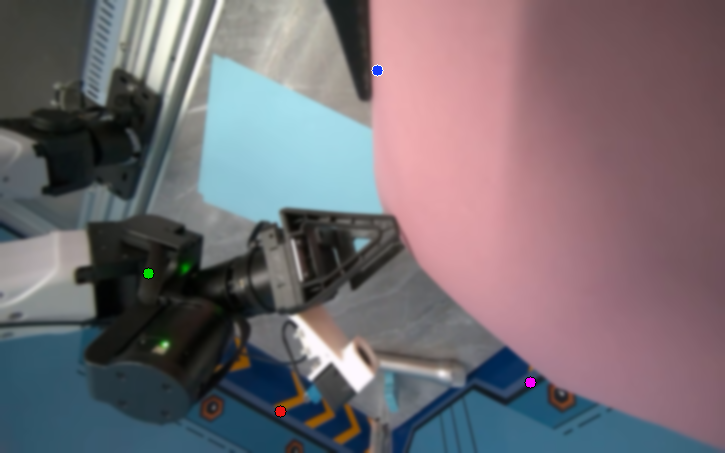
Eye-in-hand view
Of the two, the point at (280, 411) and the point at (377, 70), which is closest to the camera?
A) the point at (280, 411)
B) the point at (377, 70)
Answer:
B)
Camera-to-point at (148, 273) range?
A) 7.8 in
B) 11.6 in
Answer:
A)
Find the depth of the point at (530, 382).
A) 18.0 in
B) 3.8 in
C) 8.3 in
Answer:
A)
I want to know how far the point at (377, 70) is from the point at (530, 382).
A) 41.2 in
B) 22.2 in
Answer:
B)
